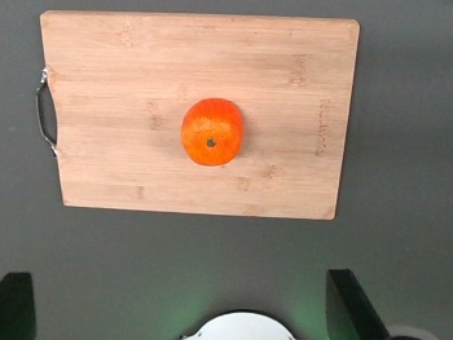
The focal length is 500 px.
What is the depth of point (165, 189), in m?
0.598
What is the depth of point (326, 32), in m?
0.511
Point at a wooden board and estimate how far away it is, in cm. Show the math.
Pixel: (127, 73)
Edges: (56, 109), (347, 120)
Apparent size = sqrt((347 - 56)**2 + (120 - 109)**2) = 291 px
Physical size ~ 32.4 cm
Distance = focal length * physical size / apparent size = 500 * 32.4 / 291 = 55.7 cm
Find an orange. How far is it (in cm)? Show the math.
Pixel: (214, 122)
Edges: (212, 98), (212, 164)
Apparent size = 164 - 98 = 66 px
Physical size ~ 7.0 cm
Distance = focal length * physical size / apparent size = 500 * 7.0 / 66 = 53.0 cm
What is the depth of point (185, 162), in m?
0.581
